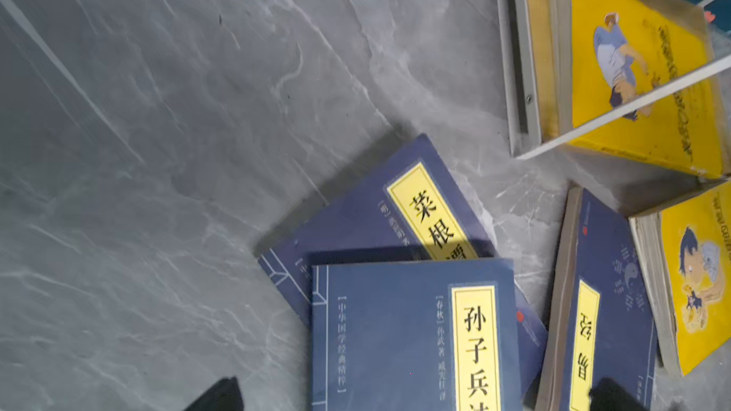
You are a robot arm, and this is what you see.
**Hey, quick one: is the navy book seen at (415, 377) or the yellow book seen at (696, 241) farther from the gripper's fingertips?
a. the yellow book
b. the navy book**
a.

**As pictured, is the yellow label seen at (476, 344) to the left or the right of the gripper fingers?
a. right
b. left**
a.

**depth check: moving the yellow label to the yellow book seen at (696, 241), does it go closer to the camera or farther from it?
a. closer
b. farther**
b.

